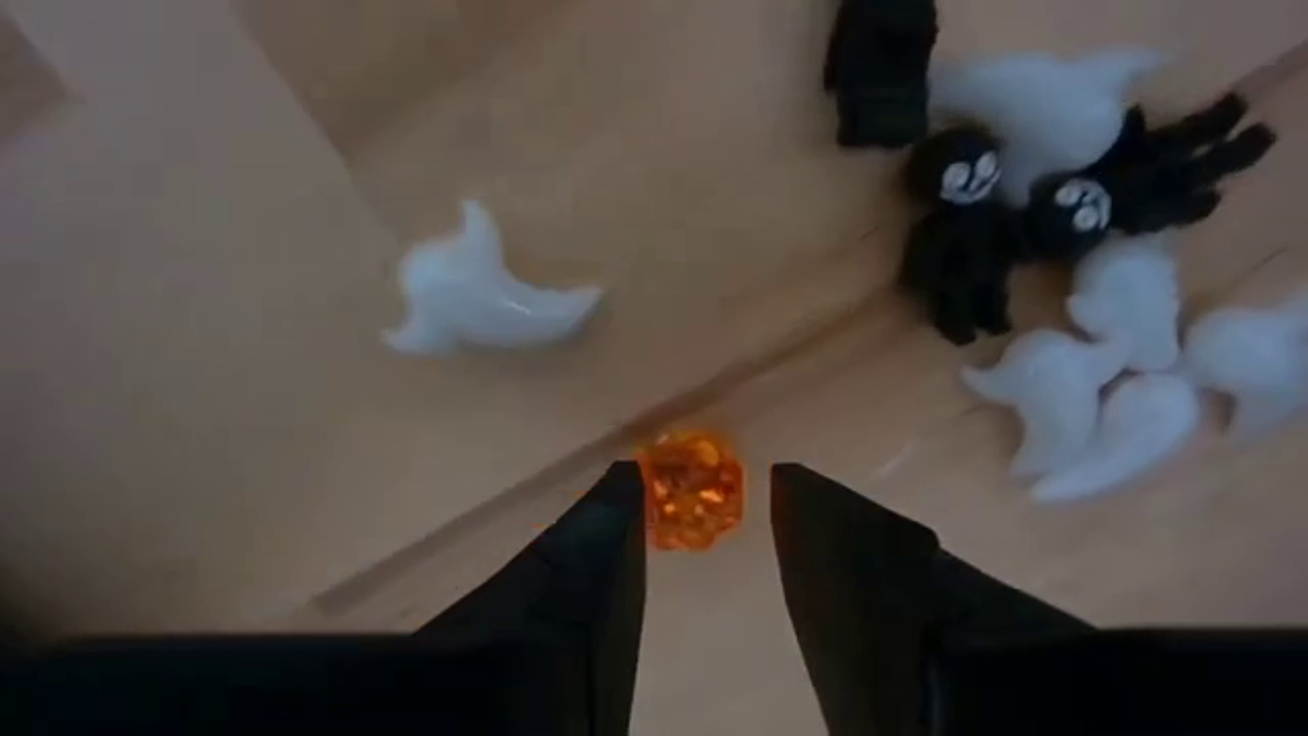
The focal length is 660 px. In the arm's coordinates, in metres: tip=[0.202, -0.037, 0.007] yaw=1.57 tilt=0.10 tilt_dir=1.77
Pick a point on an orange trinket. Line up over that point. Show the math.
Orange trinket: pixel (693, 487)
Spot straight below the gripper: (708, 458)
Offset right in the picture ≈ -0.003 m
Offset up in the picture ≈ -0.005 m
Picture right, in the arm's axes = (cos(yaw), sin(yaw)) = (cos(1.57), sin(1.57)) = (0.001, 1.000)
Picture up, in the arm's axes = (-sin(yaw), cos(yaw)) = (-1.000, 0.001)
Move = offset right × picture right + offset up × picture up = -0.003 × (0.001, 1.000) + (-0.005) × (-1.000, 0.001) = (0.005, -0.003) m
Goal = tip + move = (0.202, -0.037) + (0.005, -0.003) = (0.207, -0.040) m
Length of the move = √(0.005² + (-0.003)²) = 0.006 m
Lined up to begin with (within 0.02 m)? 0.006 < 0.02, so yes
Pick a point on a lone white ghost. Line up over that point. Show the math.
Lone white ghost: pixel (485, 299)
Spot straight below the gripper: (708, 458)
Offset right in the picture ≈ -0.038 m
Offset up in the picture ≈ 0.030 m
Picture right, in the arm's axes = (cos(yaw), sin(yaw)) = (cos(1.57), sin(1.57)) = (0.001, 1.000)
Picture up, in the arm's axes = (-sin(yaw), cos(yaw)) = (-1.000, 0.001)
Move = offset right × picture right + offset up × picture up = -0.038 × (0.001, 1.000) + 0.030 × (-1.000, 0.001) = (-0.030, -0.038) m
Goal = tip + move = (0.202, -0.037) + (-0.030, -0.038) = (0.172, -0.075) m
Length of the move = √((-0.030)² + (-0.038)²) = 0.048 m
Lined up to begin with (within 0.02 m)? 0.048 ≥ 0.02, so no
